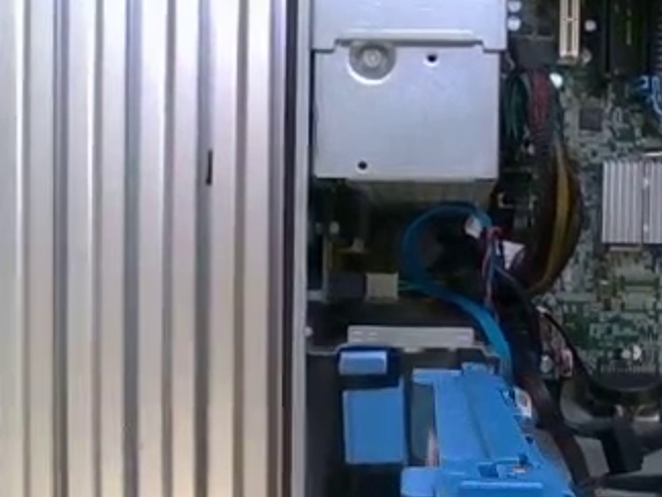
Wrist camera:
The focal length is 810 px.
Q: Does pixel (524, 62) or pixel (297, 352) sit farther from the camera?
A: Pixel (524, 62).
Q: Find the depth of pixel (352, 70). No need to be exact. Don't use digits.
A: Two hundred seventy-eight millimetres.
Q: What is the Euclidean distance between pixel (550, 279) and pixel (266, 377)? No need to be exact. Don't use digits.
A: One hundred seventy-four millimetres.
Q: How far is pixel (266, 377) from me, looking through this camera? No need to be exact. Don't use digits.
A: Four hundred forty-four millimetres.
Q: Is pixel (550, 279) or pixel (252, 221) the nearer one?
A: Pixel (550, 279).
